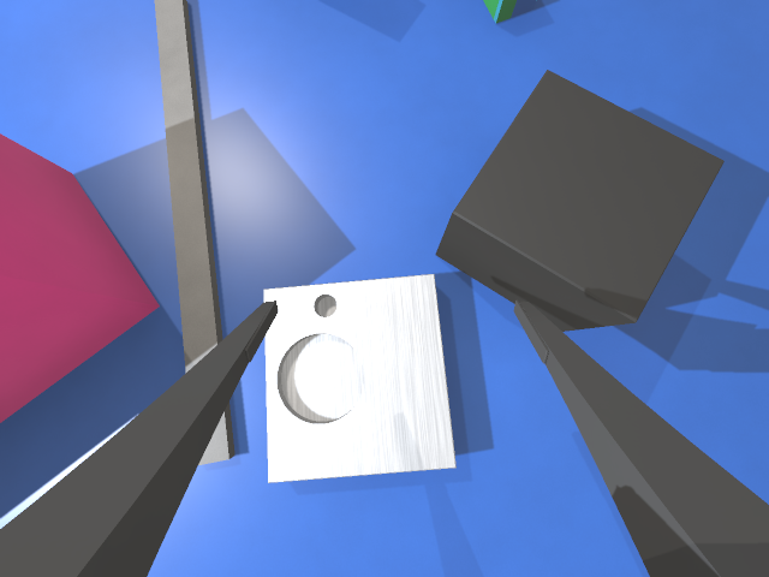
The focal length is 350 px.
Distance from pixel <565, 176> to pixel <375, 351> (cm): 11.5 centimetres
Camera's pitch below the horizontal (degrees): 80 deg
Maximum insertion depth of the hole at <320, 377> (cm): 0.6 centimetres
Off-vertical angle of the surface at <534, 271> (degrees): 0 deg
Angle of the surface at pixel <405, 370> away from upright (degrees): 90 deg
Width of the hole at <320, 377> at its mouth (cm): 4.4 centimetres
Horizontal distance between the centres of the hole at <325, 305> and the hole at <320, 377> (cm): 3.6 centimetres
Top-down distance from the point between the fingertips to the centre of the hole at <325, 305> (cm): 3.7 centimetres
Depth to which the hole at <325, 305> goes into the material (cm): 0.9 centimetres
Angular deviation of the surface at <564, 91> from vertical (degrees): 90 deg
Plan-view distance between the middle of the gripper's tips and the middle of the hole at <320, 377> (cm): 4.6 centimetres
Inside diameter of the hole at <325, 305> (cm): 1.2 centimetres
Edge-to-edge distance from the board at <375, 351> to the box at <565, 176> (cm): 1.4 centimetres
